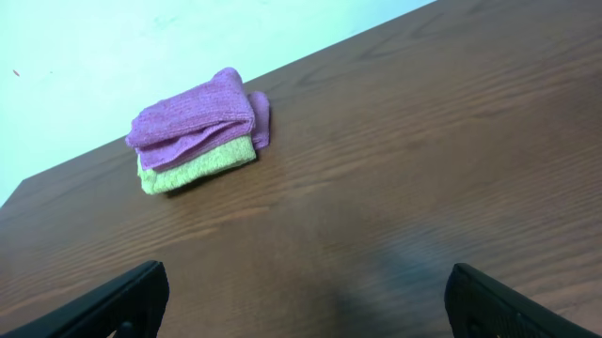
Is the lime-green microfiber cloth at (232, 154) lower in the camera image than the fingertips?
No.
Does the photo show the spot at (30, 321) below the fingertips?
Yes.
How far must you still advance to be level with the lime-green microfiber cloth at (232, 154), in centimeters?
27.6 cm.
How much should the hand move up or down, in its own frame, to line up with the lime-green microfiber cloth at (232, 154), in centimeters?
Down by 7.7 cm.
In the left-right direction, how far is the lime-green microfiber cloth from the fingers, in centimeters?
Left by 8.7 cm.
